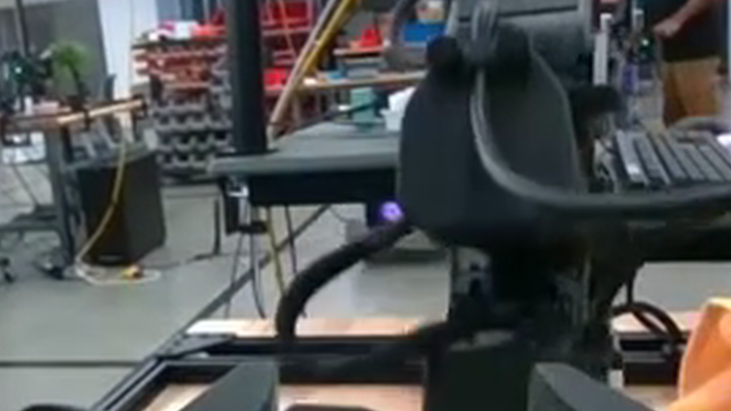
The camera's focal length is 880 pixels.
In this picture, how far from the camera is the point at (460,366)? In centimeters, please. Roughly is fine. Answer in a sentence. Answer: The z-distance from the camera to the point at (460,366) is 30 cm.
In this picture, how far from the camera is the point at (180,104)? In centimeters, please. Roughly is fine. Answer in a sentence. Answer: The z-distance from the camera to the point at (180,104) is 466 cm.
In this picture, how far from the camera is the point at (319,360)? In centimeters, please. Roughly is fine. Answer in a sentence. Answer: The z-distance from the camera to the point at (319,360) is 78 cm.
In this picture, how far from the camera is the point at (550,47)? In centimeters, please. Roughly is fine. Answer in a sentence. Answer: The z-distance from the camera to the point at (550,47) is 37 cm.
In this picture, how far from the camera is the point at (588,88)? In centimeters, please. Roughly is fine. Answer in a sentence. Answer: The z-distance from the camera to the point at (588,88) is 36 cm.
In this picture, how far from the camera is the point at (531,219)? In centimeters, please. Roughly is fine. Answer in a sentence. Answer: The z-distance from the camera to the point at (531,219) is 29 cm.
